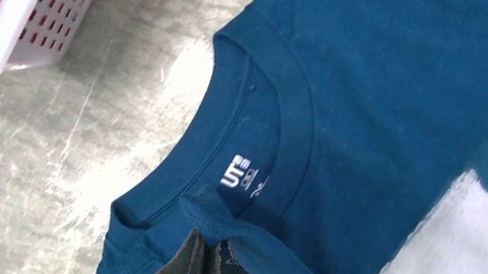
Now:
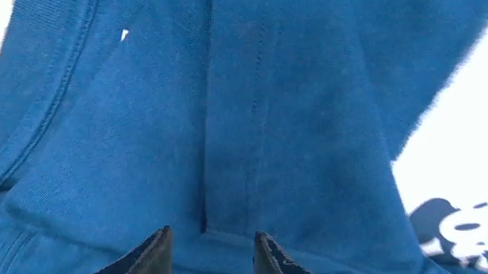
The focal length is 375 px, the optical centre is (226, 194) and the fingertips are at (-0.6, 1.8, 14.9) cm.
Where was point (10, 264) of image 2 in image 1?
[135, 272]
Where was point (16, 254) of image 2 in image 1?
[141, 267]
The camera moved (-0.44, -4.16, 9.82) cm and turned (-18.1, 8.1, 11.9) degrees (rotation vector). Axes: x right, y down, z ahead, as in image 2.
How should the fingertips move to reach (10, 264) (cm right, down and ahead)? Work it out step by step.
In image 1: (135, 272)
Lens distortion: small
With the camera's turn undone = (135, 272) rotated by (18.1, -8.1, -11.9) degrees = (86, 177)
Disparity in y = 177 - 264 = -87 px
Pixels from centre = 177 - 194 = -17 px
Depth = (focal length · move down - pixels from centre · move ahead) / disparity = (375 · (-4.16) - (-17) · 9.82) / (-87) = (-1560 - (-166.94)) / (-87) = -1393.06 / (-87) = 16.0 cm
Right of the camera ≈ -9.4 cm
Down from the camera ≈ 3.0 cm
From the fingertips = (right, down, depth) - fingertips = (-9.4, 3.0, 16.0) - (-0.6, 1.8, 14.9) = (-8.8, 1.2, 1.1) cm
Would the fingertips close on that exact spot? no
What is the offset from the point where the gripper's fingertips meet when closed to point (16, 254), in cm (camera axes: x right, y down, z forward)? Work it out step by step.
In image 1: (141, 267)
Lens distortion: small
With the camera's turn undone = (141, 267) rotated by (18.1, -8.1, -11.9) degrees = (90, 171)
Disparity in y = 171 - 254 = -83 px
Pixels from centre = 171 - 194 = -23 px
Depth = (focal length · move down - pixels from centre · move ahead) / disparity = (375 · (-4.16) - (-23) · 9.82) / (-83) = (-1560 - (-225.86)) / (-83) = -1334.14 / (-83) = 16.1 cm
Right of the camera = (x - centre x) · depth / focal length = (16 - 226) · 16.1 / 375 = -9.0 cm
Down from the camera = (y - centre y) · depth / focal length = (254 - 194) · 16.1 / 375 = 2.6 cm
From the fingertips = (right, down, depth) - fingertips = (-9.0, 2.6, 16.1) - (-0.6, 1.8, 14.9) = (-8.4, 0.8, 1.2) cm
Would the fingertips close on that exact spot? no
